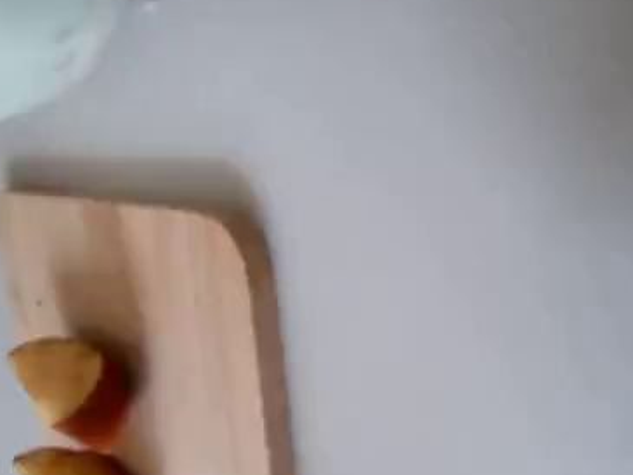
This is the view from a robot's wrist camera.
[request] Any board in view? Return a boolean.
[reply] True
